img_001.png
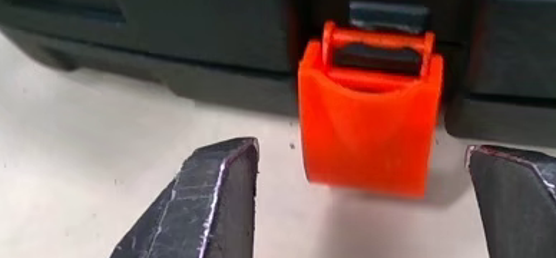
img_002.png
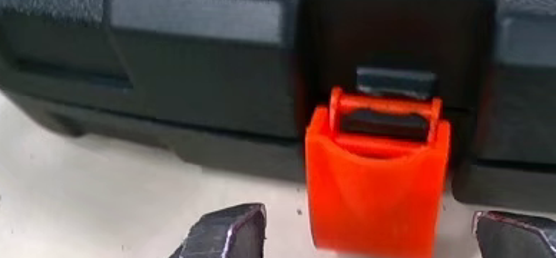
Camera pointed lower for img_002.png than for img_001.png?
no
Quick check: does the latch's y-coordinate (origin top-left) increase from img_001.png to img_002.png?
yes
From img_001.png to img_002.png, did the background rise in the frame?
no
